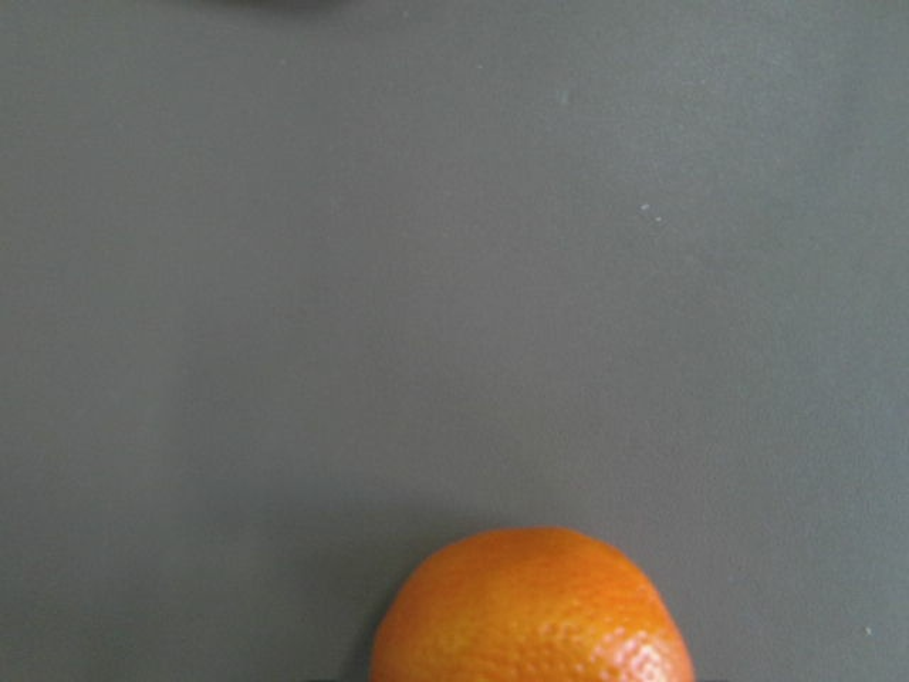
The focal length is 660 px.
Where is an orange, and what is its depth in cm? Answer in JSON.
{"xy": [513, 604], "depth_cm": 13.3}
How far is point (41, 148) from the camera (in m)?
0.191
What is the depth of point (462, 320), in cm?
18.4
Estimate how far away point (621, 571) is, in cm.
14.5
